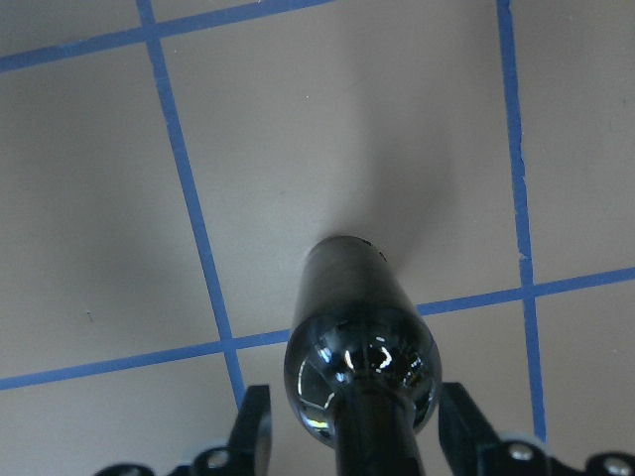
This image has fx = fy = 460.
- In this picture, how far from the camera is pixel (148, 362), in cm? Return JSON.
- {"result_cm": 37.3}
- Could you estimate how far pixel (397, 235) is from the camera, in cm? Return JSON.
- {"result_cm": 34.8}
- I want to know how far pixel (461, 285) is from the camera. I need it in cm. Return JSON.
- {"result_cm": 35.7}
- Which is more close to camera, pixel (550, 461) or pixel (373, 130)? Return JSON.
- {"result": "pixel (550, 461)"}
